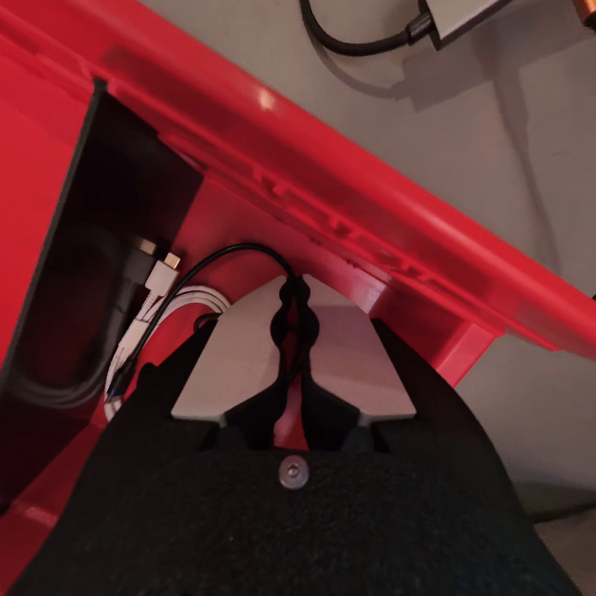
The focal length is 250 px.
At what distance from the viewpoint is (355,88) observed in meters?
0.125

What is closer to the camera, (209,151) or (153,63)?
(153,63)

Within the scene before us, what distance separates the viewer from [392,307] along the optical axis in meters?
0.145

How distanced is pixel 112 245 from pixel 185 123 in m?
0.060

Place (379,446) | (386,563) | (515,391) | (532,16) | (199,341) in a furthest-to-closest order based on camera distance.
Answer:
(515,391)
(532,16)
(199,341)
(379,446)
(386,563)

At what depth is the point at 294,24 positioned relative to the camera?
0.120 meters

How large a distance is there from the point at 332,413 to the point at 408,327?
3.04 inches

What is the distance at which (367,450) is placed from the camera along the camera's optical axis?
2.17 inches

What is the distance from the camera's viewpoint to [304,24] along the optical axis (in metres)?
0.120

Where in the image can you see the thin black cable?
[223,251]

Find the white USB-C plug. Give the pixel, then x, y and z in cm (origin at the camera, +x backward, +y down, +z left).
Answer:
(163, 274), at (-13.5, -1.3, 7.3)

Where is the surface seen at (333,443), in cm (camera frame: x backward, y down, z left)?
(-14.1, 8.2, -2.0)

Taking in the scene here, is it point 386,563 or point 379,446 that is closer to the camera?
point 386,563

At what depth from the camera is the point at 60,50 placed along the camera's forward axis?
6.0 cm

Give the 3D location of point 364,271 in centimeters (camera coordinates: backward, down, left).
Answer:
(-13.7, -1.5, -3.6)

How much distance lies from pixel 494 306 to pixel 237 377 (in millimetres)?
72

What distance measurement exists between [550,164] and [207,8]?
188 mm

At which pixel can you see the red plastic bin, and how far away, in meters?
(322,167), 0.043 meters

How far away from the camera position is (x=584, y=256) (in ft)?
0.460

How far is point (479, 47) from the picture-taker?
0.392 ft
